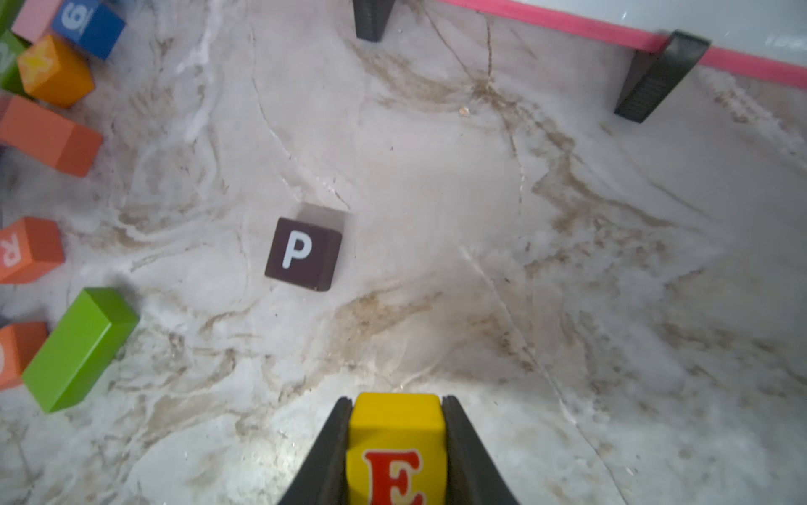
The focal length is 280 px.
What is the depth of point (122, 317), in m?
0.161
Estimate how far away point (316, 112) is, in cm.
16.3
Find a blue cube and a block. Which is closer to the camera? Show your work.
Blue cube: at (85, 22), depth ≈ 18.1 cm
Block: at (396, 460), depth ≈ 7.5 cm
Depths: 7.5 < 18.1
Closer: block
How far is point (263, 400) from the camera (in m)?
0.150
